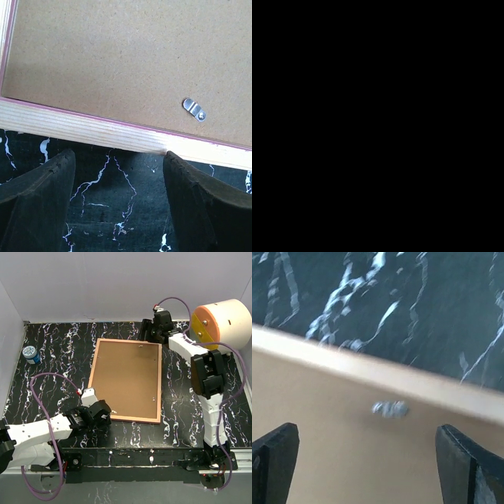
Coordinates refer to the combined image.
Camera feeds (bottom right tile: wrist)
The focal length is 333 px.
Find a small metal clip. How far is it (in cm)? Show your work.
Location: (390, 410)
Opposite edges: (371, 408), (407, 410)
Span in the image = √((407 − 371)² + (410 − 408)²) = 36 px
Real span ≈ 2.5 cm
Distance = focal length × real span / span in the image = 333 × 2.5 / 36 = 23.1 cm
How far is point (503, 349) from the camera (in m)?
0.195
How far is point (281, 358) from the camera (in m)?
0.254
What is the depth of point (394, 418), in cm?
22.1
